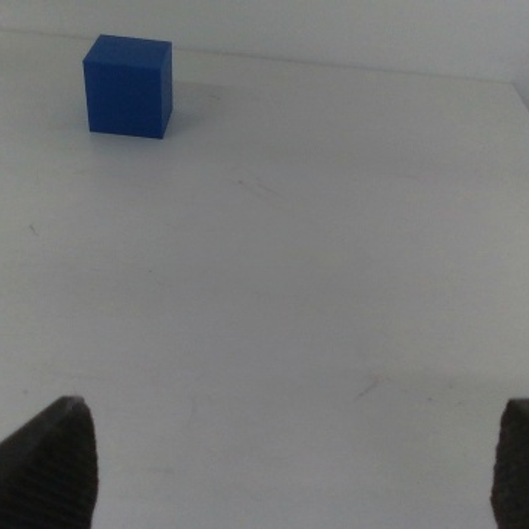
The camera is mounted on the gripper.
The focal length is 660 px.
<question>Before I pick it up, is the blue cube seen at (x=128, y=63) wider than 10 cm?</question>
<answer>Nope.</answer>
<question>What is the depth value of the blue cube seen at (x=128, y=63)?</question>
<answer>0.440 m.</answer>
